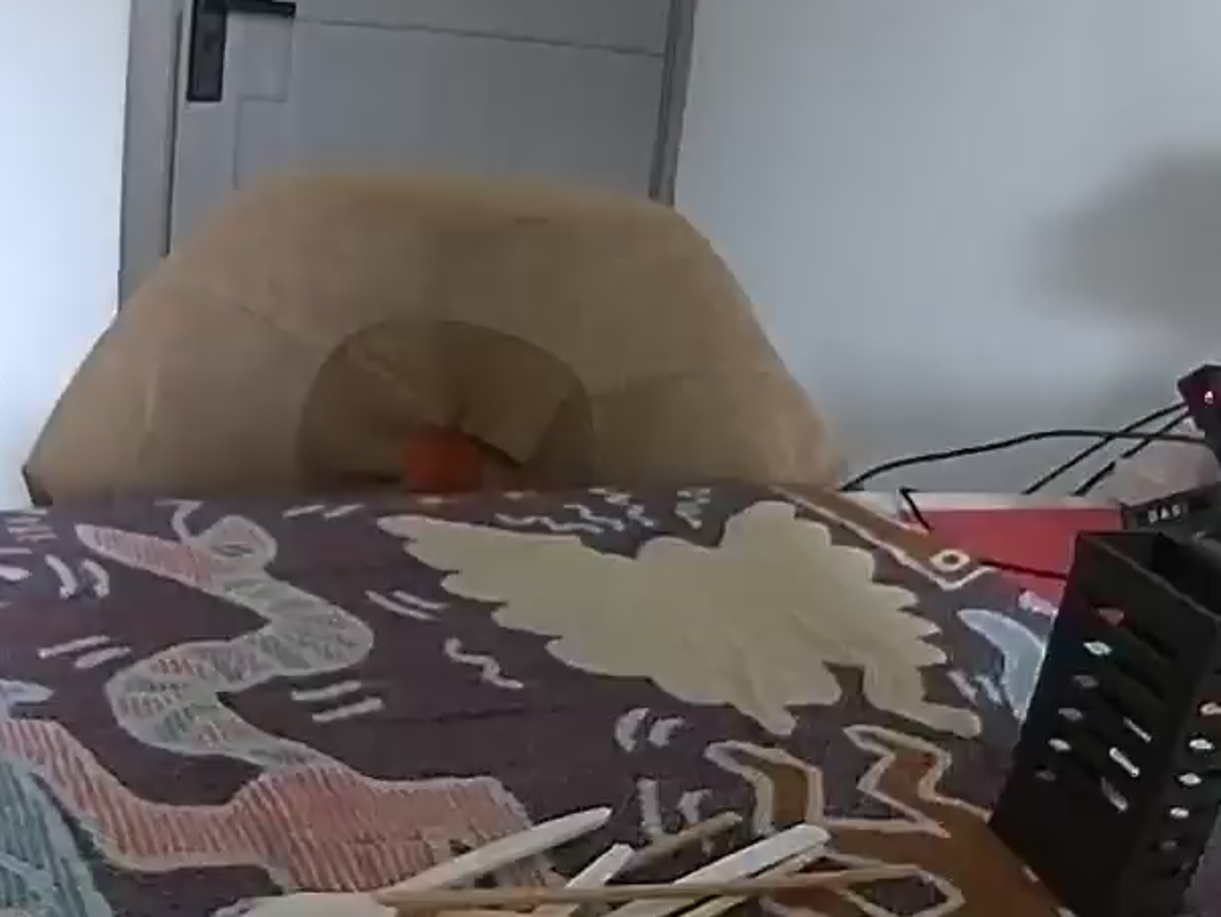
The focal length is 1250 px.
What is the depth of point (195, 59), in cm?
165.1
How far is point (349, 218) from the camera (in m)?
0.895
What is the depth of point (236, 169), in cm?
174.3
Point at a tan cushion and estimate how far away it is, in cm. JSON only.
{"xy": [331, 315], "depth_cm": 88.4}
